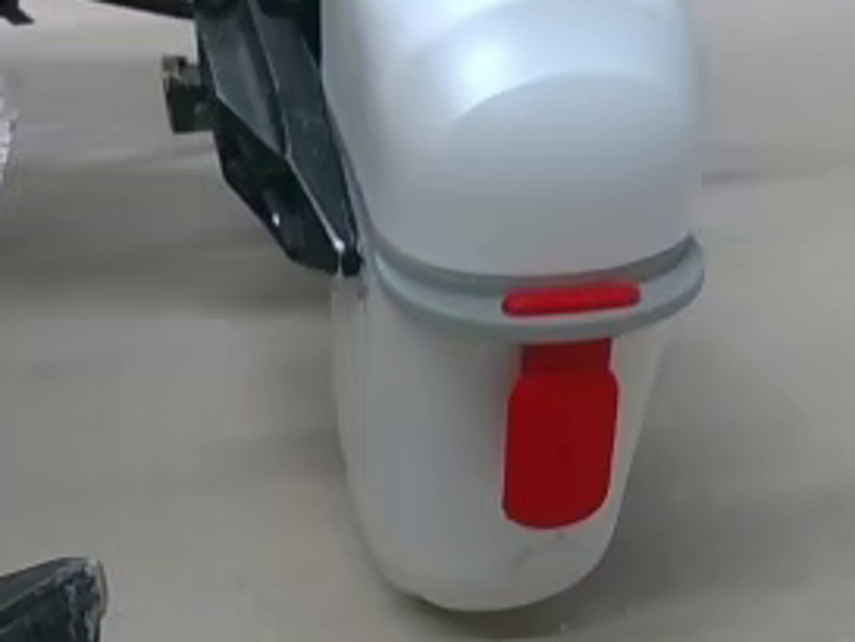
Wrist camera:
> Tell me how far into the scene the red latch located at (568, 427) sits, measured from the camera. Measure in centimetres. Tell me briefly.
In camera coordinates, the red latch located at (568, 427) has a depth of 15.9 cm.
